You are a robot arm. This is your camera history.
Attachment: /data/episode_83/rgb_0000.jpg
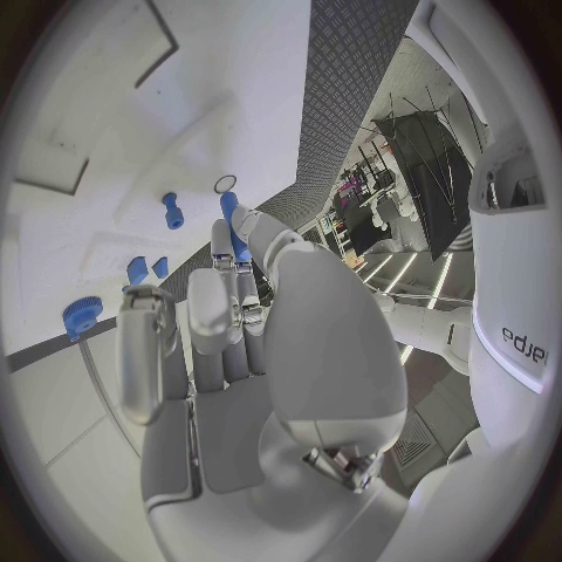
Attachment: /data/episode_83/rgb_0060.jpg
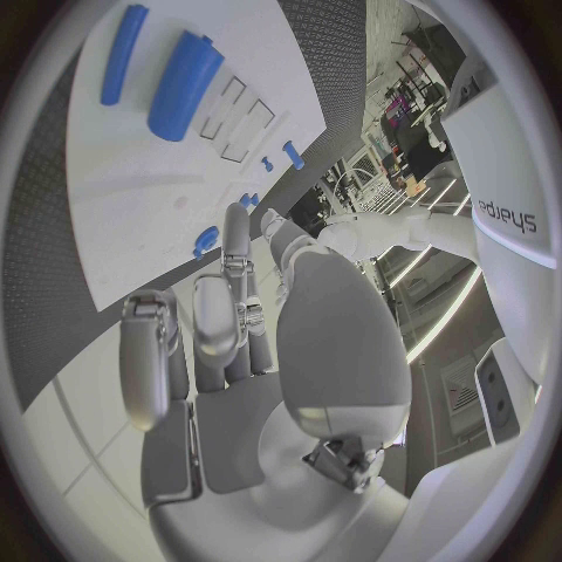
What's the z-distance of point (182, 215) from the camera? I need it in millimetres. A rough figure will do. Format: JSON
{"result_mm": 211}
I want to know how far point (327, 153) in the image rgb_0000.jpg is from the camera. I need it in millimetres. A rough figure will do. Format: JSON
{"result_mm": 192}
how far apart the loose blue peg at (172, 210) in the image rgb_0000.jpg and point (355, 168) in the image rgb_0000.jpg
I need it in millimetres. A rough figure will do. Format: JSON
{"result_mm": 2586}
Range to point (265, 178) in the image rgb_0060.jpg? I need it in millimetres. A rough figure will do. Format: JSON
{"result_mm": 301}
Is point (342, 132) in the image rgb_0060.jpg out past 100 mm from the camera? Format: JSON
{"result": true}
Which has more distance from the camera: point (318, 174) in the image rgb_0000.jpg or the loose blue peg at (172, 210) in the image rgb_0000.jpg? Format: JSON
{"result": "point (318, 174) in the image rgb_0000.jpg"}
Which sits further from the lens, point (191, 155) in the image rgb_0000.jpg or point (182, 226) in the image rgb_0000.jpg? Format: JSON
{"result": "point (182, 226) in the image rgb_0000.jpg"}
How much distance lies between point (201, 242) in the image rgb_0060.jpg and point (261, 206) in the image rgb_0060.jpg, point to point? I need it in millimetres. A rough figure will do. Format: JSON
{"result_mm": 213}
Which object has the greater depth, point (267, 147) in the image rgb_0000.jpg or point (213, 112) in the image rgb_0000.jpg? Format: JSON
{"result": "point (267, 147) in the image rgb_0000.jpg"}
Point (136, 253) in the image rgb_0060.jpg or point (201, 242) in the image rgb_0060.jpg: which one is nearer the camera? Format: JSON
{"result": "point (136, 253) in the image rgb_0060.jpg"}
